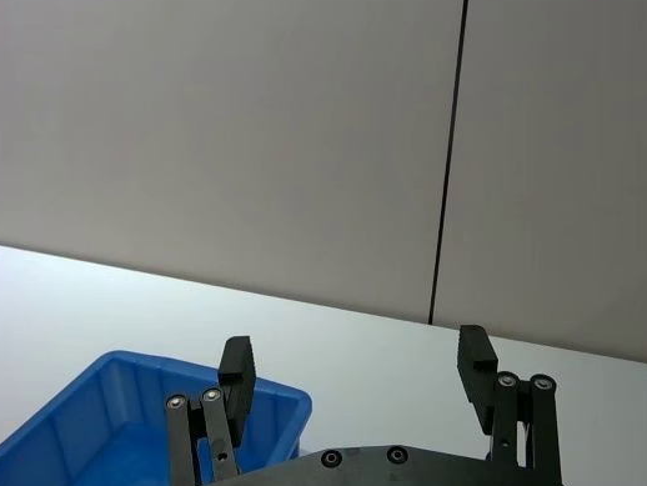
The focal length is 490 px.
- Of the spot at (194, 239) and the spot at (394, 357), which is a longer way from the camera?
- The spot at (194, 239).
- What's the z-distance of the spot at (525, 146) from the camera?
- About 46.0 cm.
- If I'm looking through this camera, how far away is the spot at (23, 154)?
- About 66.9 cm.
